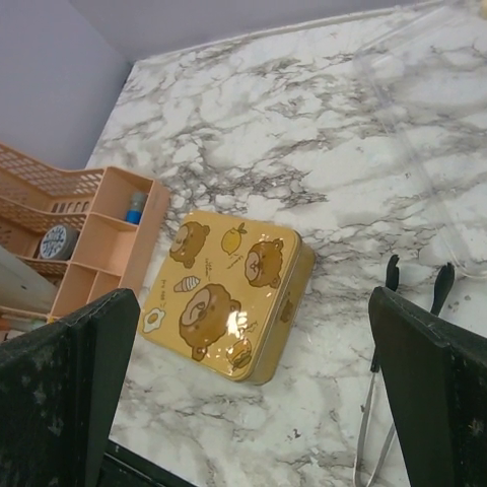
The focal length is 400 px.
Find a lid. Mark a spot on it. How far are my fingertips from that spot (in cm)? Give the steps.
Where the fingertips would meet: at (252, 298), depth ≈ 14.9 cm
Lid: at (214, 299), depth ≈ 47.3 cm
Forward = object depth - fingertip depth = 47.3 - 14.9 = 32.4 cm
Right of the fingertips ≈ -5.8 cm
Down from the fingertips ≈ 4.4 cm
Distance = √(forward² + right² + down²) = √(32.4² + (-5.8)² + 4.4²) = 33.2 cm
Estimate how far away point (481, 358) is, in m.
0.08
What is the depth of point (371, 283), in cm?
45.8
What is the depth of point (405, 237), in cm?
46.1
